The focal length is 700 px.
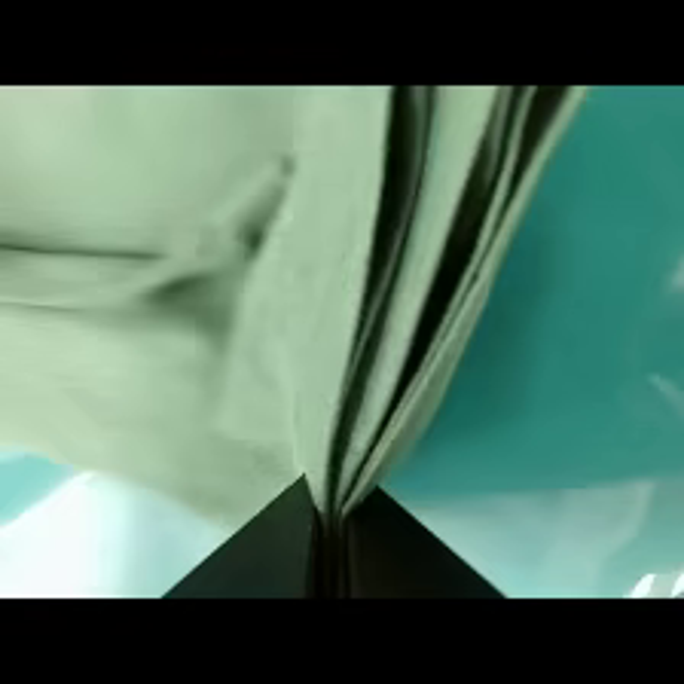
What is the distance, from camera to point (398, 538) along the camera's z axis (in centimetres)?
12.4

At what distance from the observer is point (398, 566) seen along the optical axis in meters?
0.113

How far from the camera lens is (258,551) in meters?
0.121

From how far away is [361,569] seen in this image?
0.371 feet
